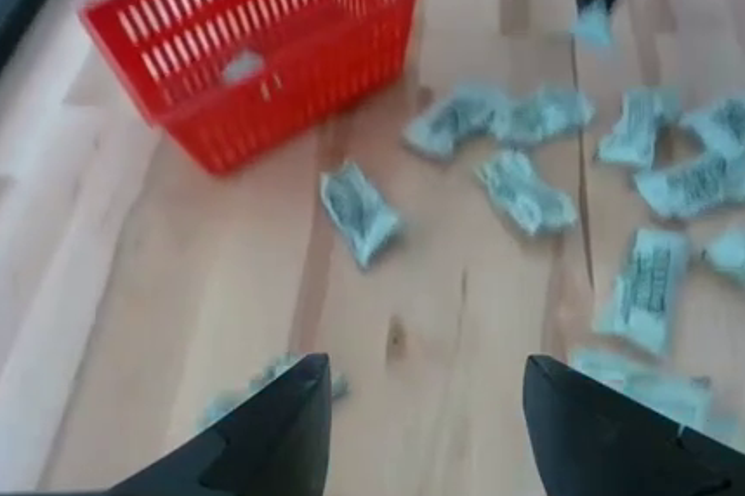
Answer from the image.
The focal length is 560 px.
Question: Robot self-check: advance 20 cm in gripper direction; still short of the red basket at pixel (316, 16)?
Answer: yep

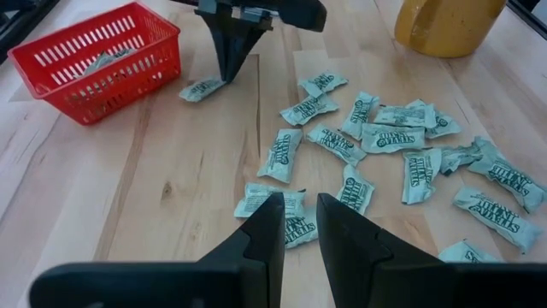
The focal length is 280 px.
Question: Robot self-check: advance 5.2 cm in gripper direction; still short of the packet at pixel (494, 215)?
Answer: yep

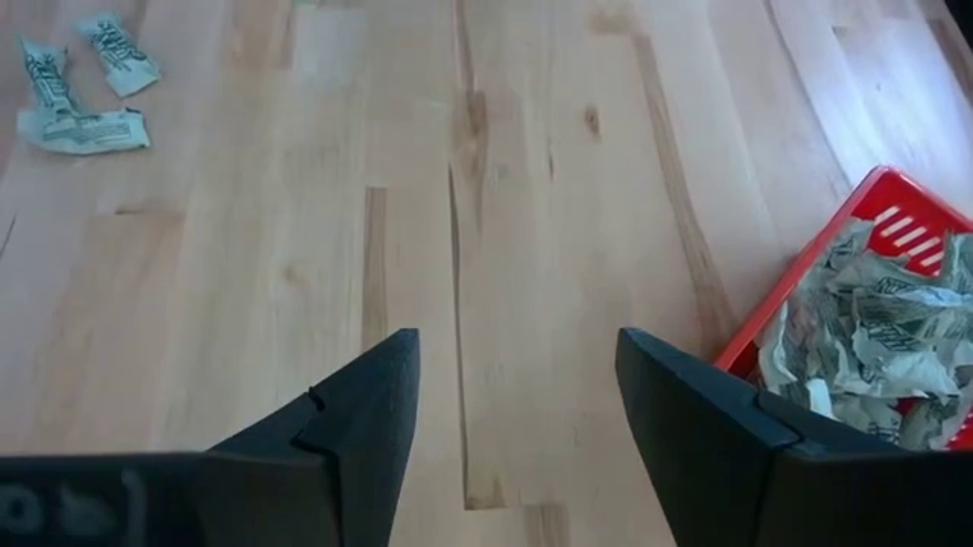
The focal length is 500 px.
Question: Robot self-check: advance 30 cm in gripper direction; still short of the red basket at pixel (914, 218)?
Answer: nope

